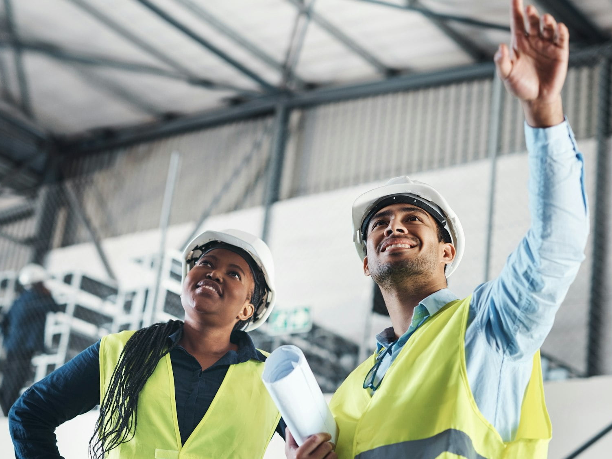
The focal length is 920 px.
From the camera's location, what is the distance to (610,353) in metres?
8.15

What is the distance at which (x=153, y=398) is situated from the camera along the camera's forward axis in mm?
2447

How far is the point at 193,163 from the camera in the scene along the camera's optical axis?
12373 millimetres

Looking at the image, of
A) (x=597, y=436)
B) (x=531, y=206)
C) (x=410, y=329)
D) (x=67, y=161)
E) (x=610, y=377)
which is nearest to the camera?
(x=531, y=206)

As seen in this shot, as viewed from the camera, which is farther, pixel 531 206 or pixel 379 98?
pixel 379 98

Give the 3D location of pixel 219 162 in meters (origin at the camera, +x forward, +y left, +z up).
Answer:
(12.09, 1.14, 0.89)

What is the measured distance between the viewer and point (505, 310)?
1.75m

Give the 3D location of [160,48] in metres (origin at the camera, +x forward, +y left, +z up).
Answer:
(11.25, 1.79, 2.23)

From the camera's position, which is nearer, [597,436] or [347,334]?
[597,436]

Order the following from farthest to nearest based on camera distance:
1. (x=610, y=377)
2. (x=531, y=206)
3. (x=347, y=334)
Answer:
1. (x=347, y=334)
2. (x=610, y=377)
3. (x=531, y=206)

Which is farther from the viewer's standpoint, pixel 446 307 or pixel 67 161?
pixel 67 161

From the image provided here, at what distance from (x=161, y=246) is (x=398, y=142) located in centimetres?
456

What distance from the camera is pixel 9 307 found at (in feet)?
28.9

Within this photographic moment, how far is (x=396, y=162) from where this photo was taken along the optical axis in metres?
10.4

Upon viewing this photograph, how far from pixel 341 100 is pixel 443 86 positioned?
1354 mm

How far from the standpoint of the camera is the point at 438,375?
5.96 ft

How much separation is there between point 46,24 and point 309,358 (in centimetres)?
535

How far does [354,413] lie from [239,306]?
761mm

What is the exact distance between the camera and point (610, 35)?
387 inches

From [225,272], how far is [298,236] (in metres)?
7.44

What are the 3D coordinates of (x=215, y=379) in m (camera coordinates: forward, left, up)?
(2.55, 0.25, -0.42)

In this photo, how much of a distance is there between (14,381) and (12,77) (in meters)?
5.61

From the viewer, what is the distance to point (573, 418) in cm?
568
